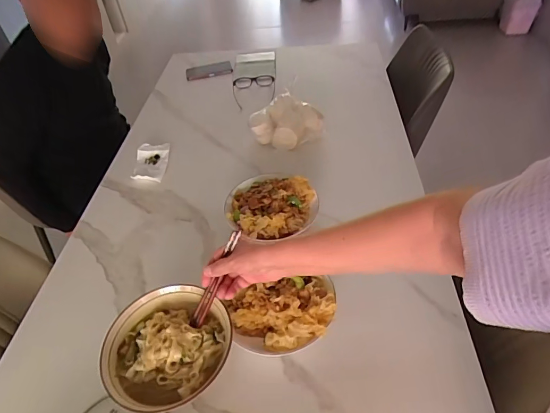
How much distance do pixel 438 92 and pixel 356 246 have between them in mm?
744

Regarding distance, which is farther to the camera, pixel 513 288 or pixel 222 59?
pixel 222 59

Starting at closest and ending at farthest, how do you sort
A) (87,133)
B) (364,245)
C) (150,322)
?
(364,245) < (150,322) < (87,133)

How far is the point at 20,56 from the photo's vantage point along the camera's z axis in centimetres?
103.4

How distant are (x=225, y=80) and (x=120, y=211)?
682 mm

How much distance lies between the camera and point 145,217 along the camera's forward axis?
2.846ft

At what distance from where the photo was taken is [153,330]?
0.588 metres

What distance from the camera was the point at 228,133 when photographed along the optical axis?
1.089 m

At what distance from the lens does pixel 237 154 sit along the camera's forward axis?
1.063 m

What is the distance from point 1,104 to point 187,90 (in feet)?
1.752

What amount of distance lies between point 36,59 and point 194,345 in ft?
3.143

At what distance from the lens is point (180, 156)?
103.4 cm

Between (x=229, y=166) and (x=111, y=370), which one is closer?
(x=111, y=370)

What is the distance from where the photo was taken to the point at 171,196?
36.17 inches

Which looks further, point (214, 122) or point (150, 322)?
point (214, 122)

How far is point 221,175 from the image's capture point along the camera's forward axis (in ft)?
3.436

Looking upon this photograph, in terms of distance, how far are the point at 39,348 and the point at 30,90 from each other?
75.9cm

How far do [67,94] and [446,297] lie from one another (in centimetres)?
118.3

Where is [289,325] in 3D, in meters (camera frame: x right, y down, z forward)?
(0.023, 0.188, 0.604)

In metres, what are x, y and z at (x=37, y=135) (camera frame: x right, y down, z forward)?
(-0.709, -0.212, 1.139)

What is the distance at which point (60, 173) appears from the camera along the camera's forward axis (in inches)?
47.88

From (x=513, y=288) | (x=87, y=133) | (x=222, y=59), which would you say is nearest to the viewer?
(x=513, y=288)

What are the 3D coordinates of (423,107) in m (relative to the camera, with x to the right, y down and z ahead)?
(0.409, -0.272, 1.055)
